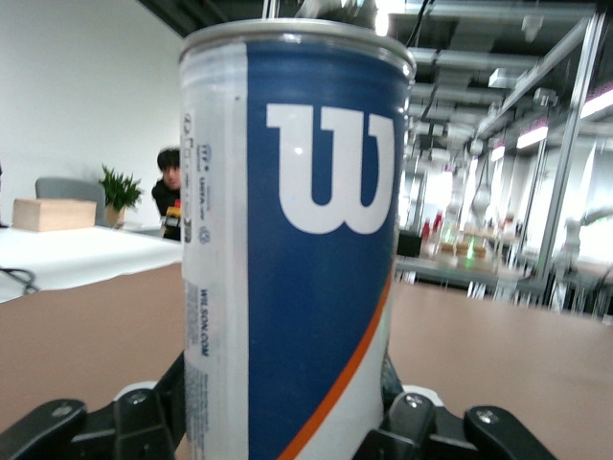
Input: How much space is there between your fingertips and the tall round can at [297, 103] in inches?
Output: about 4.9 in
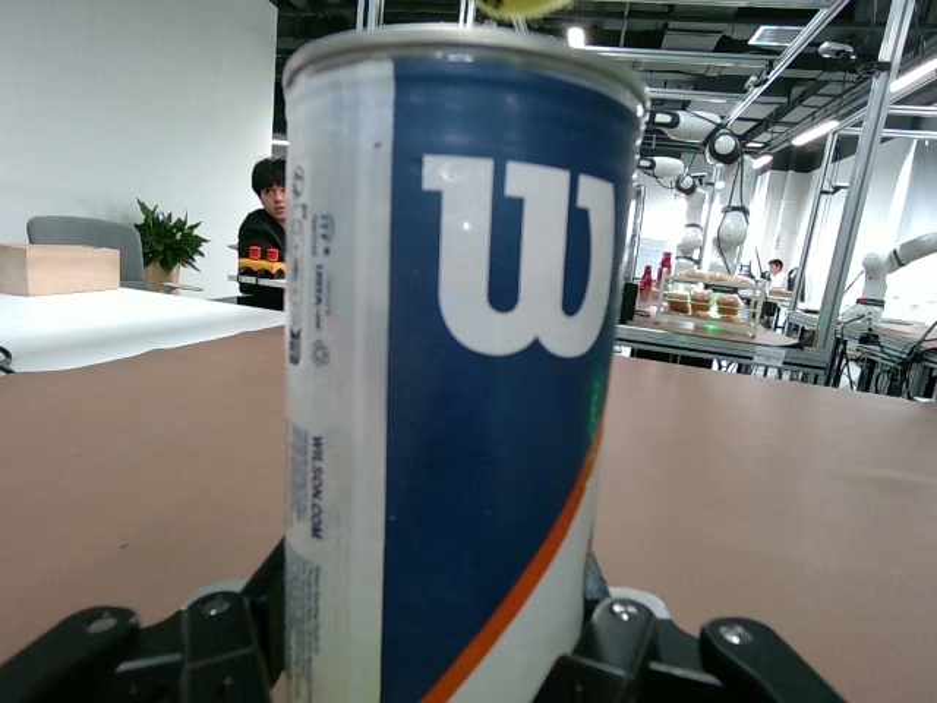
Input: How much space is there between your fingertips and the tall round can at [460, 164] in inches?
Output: about 4.9 in
